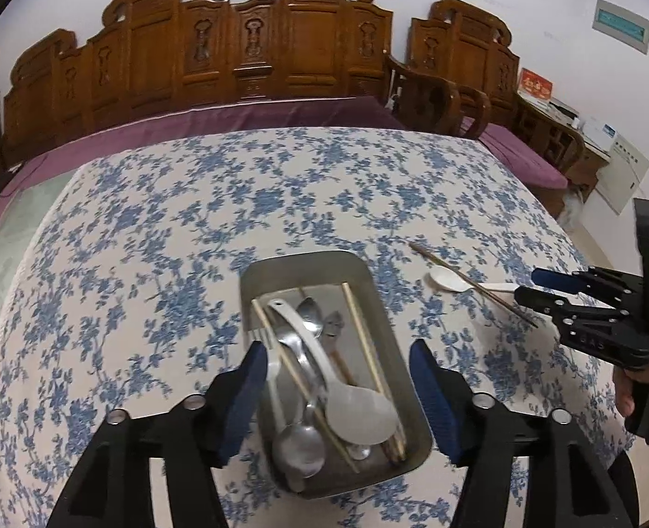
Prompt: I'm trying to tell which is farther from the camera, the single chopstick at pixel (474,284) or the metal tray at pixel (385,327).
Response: The single chopstick sits farther back.

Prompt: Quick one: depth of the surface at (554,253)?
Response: Looks like 40.7 centimeters.

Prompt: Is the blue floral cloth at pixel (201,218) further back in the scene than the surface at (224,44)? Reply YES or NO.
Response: NO

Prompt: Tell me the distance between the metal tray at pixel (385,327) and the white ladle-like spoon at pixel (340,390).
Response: Straight line: 6.8 centimeters.

